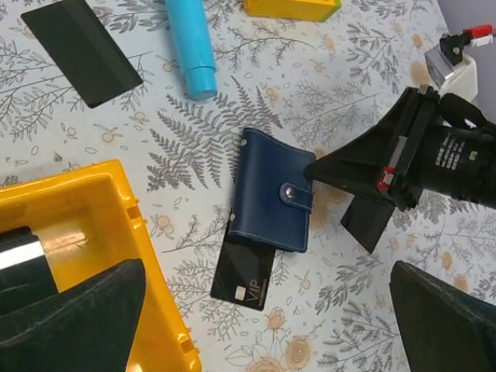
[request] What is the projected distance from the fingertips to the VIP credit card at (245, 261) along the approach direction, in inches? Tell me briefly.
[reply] About 5 in, forward only.
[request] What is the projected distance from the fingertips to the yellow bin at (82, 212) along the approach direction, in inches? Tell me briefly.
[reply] About 5 in, forward only.
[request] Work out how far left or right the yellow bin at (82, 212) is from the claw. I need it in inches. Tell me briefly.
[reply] Estimate: 5 in to the left.
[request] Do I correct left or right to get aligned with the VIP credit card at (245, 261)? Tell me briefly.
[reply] Left, that's it.
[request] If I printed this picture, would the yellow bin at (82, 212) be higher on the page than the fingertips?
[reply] Yes.
